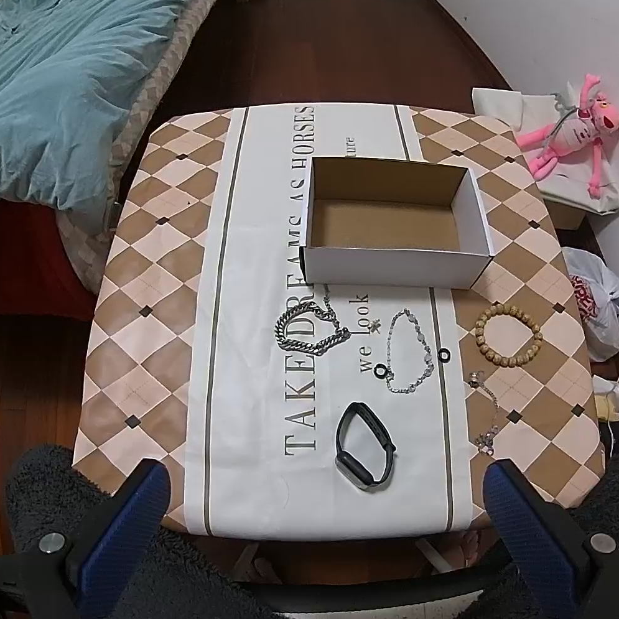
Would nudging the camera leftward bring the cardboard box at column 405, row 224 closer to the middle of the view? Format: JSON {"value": "no"}
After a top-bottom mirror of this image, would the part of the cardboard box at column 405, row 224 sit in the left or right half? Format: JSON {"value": "right"}
